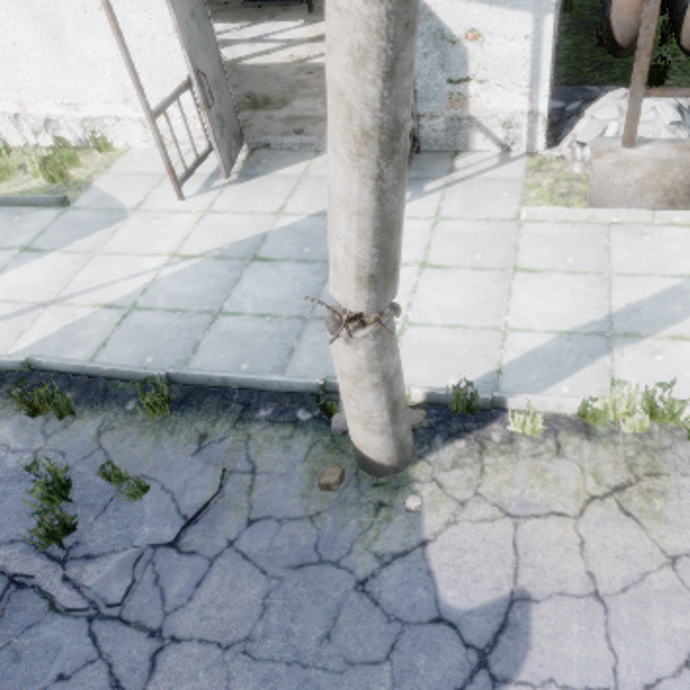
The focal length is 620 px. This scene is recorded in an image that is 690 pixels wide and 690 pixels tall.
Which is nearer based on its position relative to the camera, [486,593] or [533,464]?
[486,593]

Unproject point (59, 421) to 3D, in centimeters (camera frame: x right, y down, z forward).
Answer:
(-252, 75, 598)

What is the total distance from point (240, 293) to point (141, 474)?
8.26 feet

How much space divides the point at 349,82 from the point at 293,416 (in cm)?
315

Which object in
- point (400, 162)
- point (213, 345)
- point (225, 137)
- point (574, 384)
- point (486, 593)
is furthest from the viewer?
point (225, 137)

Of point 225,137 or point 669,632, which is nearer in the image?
point 669,632

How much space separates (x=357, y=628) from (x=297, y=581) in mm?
578

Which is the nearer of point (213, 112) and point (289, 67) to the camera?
point (213, 112)

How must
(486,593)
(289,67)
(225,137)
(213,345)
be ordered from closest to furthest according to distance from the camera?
(486,593)
(213,345)
(225,137)
(289,67)

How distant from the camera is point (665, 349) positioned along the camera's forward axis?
541 cm

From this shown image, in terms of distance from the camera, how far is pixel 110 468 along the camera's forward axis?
543cm

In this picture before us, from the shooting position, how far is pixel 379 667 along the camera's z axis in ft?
12.1

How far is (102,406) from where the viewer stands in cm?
605

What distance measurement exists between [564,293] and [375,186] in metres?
3.64

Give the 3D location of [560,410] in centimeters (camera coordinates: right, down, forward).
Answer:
(182, 56, 502)

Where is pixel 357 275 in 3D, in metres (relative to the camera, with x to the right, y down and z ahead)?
(0.10, -0.37, 3.64)

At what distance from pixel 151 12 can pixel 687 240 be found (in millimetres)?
7302

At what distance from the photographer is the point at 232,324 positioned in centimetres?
671

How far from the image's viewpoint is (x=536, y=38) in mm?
7857

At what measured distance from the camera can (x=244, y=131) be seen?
10.2 meters

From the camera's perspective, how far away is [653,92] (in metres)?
6.68

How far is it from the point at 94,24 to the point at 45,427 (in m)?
6.07

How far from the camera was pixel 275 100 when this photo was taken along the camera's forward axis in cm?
1101
